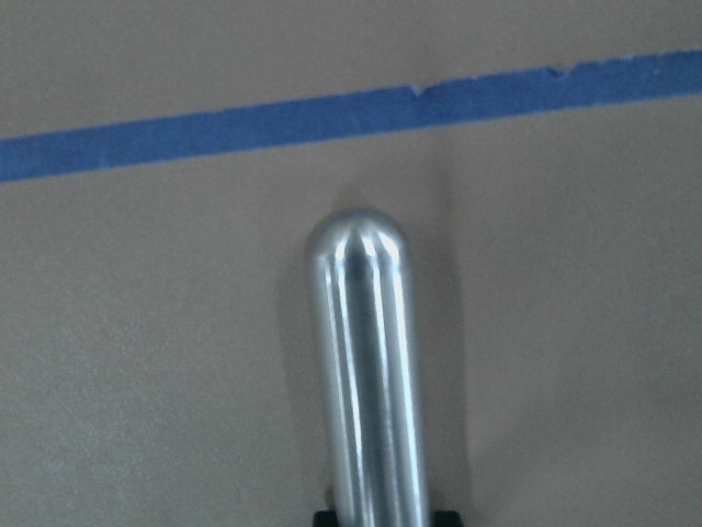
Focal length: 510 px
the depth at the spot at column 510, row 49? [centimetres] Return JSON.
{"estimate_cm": 11}
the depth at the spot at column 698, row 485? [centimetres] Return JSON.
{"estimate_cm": 15}
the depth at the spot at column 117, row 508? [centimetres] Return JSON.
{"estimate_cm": 15}
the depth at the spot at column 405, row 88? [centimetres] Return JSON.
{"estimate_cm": 12}
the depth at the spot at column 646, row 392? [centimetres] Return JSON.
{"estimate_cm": 14}
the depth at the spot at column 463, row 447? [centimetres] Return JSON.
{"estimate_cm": 15}
